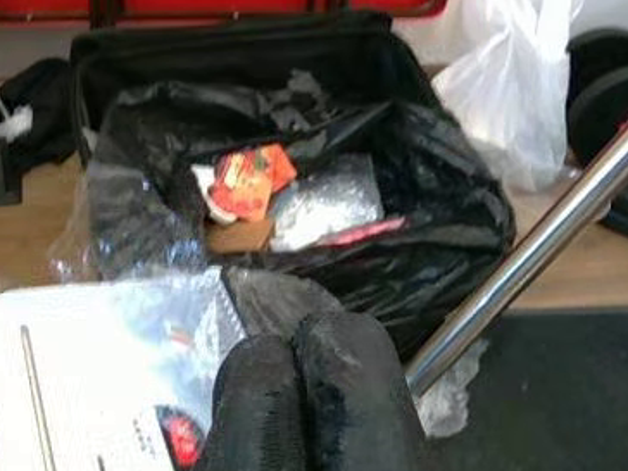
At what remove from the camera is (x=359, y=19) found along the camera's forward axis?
40.07 inches

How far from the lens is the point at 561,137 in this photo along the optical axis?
1.260 meters

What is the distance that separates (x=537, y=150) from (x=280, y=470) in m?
1.280

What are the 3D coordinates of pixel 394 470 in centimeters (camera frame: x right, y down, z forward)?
(0.8, 2.2, 6.7)

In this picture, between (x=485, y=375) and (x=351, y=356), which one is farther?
(x=485, y=375)

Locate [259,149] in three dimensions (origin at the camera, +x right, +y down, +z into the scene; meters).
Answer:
(-0.072, -0.116, 0.935)

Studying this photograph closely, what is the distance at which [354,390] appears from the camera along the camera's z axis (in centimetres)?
7.6

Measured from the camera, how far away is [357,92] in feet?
3.512

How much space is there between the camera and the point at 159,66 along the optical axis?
93.6 centimetres

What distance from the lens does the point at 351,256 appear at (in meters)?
0.806

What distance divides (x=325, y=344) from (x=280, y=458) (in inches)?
0.64

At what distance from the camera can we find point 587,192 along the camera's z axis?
409 mm

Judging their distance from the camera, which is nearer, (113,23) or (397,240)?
(397,240)

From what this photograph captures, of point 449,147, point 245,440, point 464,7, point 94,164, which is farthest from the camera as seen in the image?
point 464,7

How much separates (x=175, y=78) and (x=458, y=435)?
23.45 inches

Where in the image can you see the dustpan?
(81, 420)

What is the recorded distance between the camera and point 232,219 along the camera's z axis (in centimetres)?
90.8

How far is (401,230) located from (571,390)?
0.346 metres
